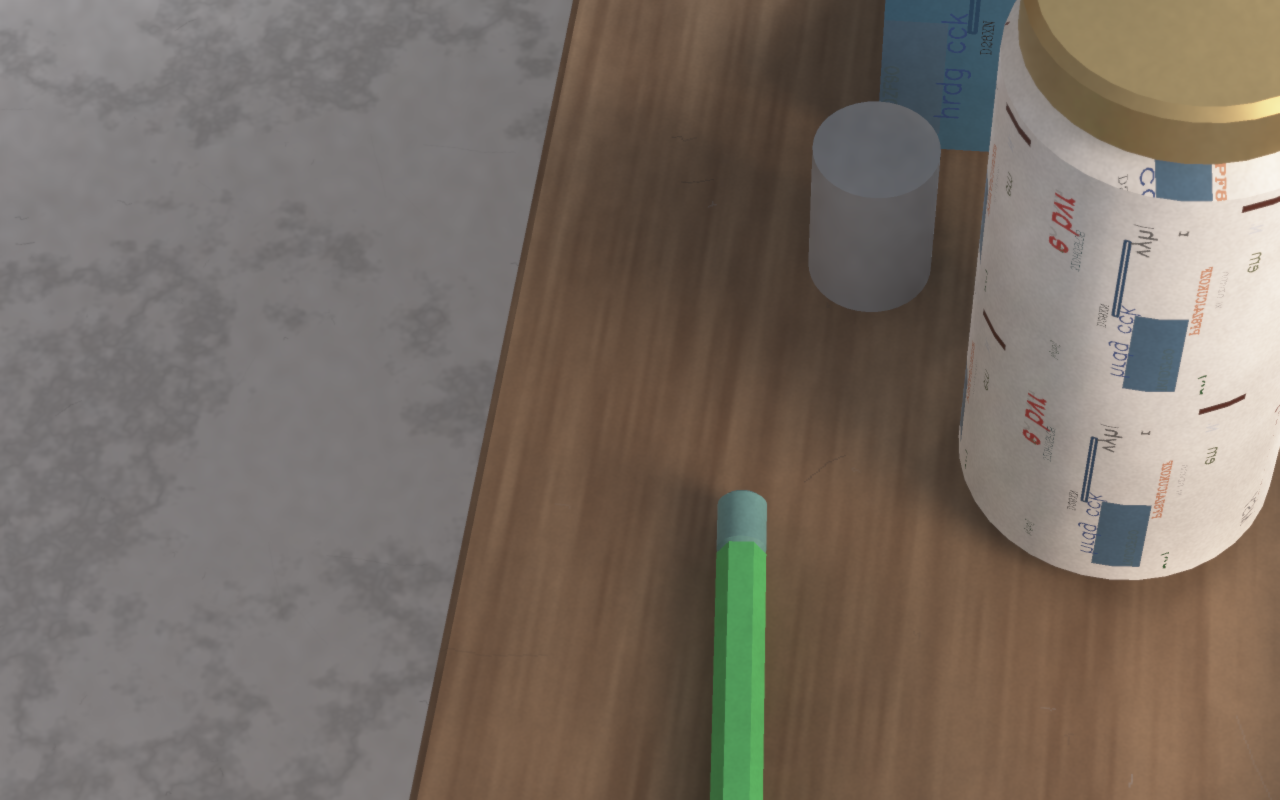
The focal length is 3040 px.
Which sits further from the lens, the surface at x=1117, y=32 or the surface at x=955, y=145? Answer: surface at x=955, y=145
Estimate how far from the lens the surface at x=433, y=519 is. Give it in inches. Number only. Answer: 69
What is the direct line distance between the surface at x=1224, y=359 and the cylinder at pixel x=873, y=205 (inches)? Number only. Answer: 4
Is the surface at x=1054, y=133 in excess of 30 inches from the lens? (Y/N) Answer: N
Okay, the surface at x=1123, y=245 versus the surface at x=1277, y=460: which one's closer to the camera? Answer: surface at x=1123, y=245
